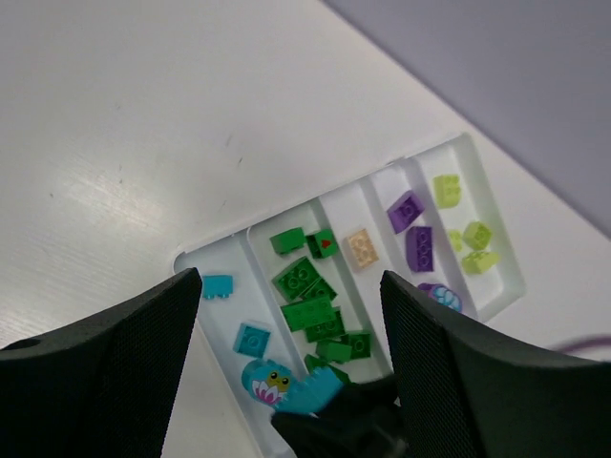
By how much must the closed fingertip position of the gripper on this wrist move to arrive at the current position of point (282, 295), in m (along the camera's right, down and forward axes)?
(-0.020, 0.058, 0.293)

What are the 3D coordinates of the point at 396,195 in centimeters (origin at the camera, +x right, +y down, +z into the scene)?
(13.1, -5.1, 52.9)

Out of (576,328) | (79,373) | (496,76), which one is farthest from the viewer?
(576,328)

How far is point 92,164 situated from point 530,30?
510 millimetres

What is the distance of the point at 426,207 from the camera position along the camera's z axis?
529 millimetres

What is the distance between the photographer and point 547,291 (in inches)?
25.28

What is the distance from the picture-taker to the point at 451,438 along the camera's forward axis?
81mm

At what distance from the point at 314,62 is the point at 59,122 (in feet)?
1.023

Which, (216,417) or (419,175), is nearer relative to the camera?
(216,417)

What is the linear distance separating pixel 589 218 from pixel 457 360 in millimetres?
798

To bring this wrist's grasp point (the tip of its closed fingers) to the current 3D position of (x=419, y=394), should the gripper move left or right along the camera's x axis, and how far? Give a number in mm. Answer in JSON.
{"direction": "right", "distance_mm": 38}

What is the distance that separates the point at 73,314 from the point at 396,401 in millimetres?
316

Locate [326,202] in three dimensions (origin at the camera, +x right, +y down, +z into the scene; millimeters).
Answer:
(29, -37, 486)

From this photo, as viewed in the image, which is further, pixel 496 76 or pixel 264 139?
pixel 496 76

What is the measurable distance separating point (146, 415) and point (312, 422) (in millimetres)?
216

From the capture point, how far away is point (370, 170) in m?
0.513

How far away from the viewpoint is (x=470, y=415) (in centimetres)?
7.2

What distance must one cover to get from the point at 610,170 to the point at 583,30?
0.267 metres

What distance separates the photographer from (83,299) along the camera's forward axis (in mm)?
372

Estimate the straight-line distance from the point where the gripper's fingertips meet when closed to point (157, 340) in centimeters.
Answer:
5.8

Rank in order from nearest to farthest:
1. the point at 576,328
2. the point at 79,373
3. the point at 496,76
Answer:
1. the point at 79,373
2. the point at 496,76
3. the point at 576,328

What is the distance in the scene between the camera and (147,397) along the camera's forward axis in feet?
0.330

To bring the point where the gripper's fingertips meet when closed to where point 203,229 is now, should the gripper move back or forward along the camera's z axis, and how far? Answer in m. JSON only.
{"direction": "forward", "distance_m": 0.275}

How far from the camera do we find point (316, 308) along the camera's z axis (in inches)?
17.02

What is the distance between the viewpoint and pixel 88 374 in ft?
0.237

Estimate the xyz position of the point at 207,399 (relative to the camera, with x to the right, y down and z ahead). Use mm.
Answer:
(-106, 185, 409)

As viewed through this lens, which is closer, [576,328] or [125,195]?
[125,195]
